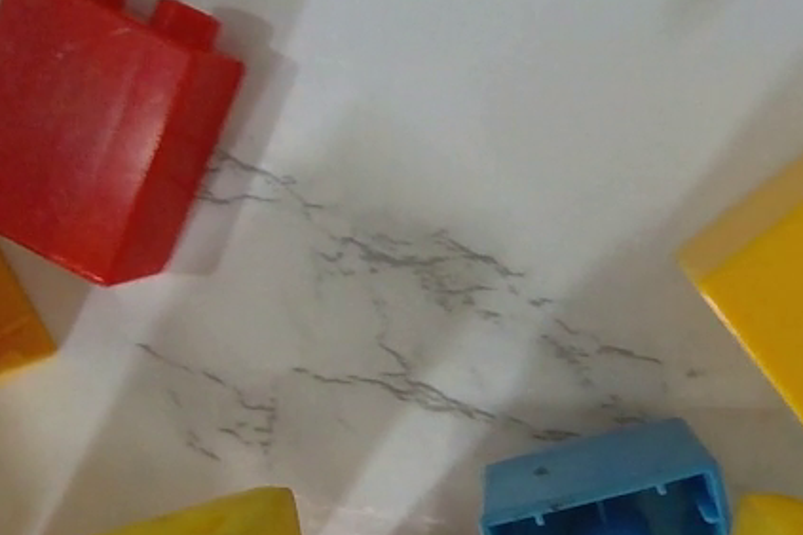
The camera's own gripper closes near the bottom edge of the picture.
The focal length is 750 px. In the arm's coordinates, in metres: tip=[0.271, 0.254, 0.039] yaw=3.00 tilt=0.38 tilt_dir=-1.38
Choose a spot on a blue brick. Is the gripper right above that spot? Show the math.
Blue brick: at (602, 526)
Going straight down, the gripper lands at: (521, 517)
Offset right in the picture ~ 0.010 m
Offset up in the picture ~ -0.003 m
Picture right, in the arm's axes = (cos(yaw), sin(yaw)) = (cos(3.00), sin(3.00)) = (-0.990, 0.141)
Picture up, in the arm's axes = (-sin(yaw), cos(yaw)) = (-0.141, -0.990)
Move = offset right * picture right + offset up * picture up = 0.010 * (-0.990, 0.141) + (-0.003) * (-0.141, -0.990) = (-0.009, 0.004) m
Goal = tip + move = (0.271, 0.254) + (-0.009, 0.004) = (0.262, 0.258) m
Distance to move = sqrt((-0.009)**2 + 0.004**2) = 0.010 m
Lined up (within 0.02 m)? 0.010 < 0.02, so yes
